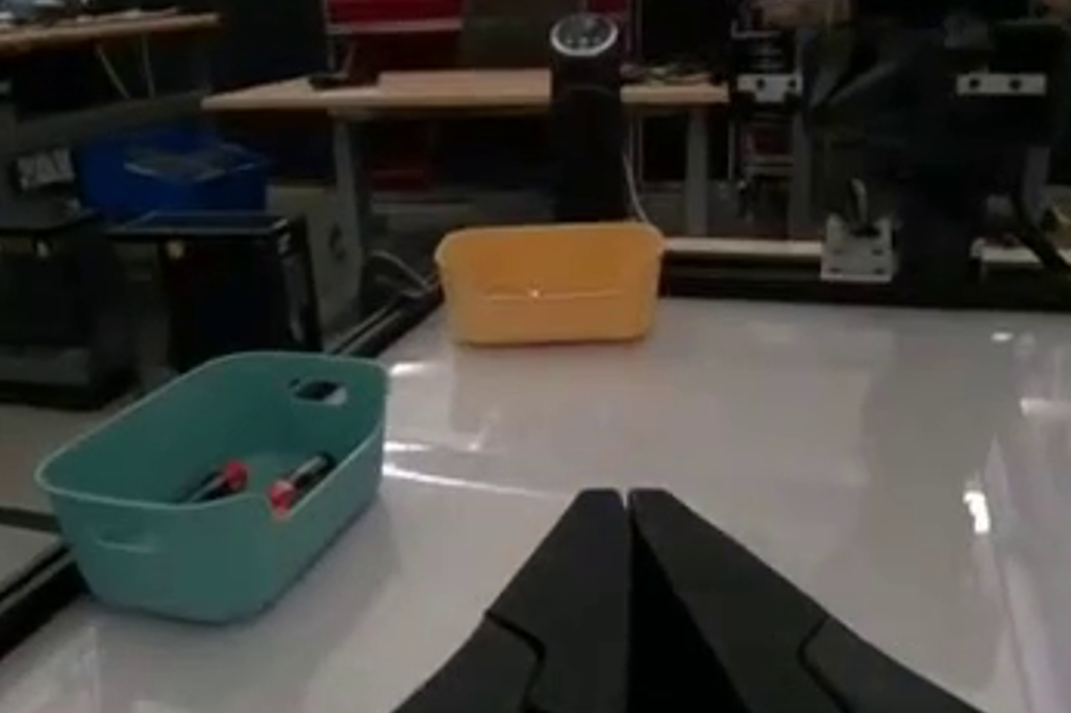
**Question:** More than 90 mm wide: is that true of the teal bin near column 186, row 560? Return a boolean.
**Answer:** True

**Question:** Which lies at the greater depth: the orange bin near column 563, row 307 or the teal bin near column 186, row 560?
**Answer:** The orange bin

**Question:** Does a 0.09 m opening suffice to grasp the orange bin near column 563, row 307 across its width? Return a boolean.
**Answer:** False

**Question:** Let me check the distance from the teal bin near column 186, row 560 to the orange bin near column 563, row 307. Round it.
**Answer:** 14 in

